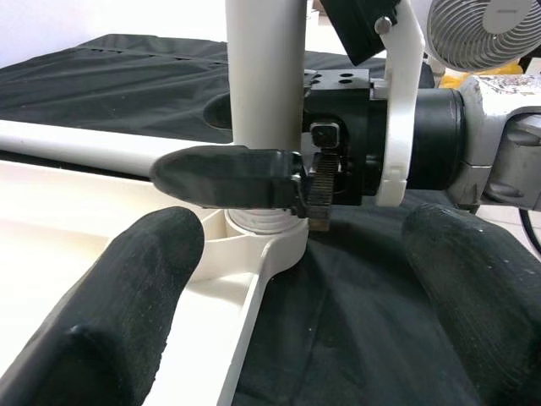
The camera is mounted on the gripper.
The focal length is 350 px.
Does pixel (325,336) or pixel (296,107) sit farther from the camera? Pixel (325,336) is the more distant one.
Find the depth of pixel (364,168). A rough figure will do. Close to 14 cm.
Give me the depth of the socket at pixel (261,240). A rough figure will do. The depth is 19 cm.
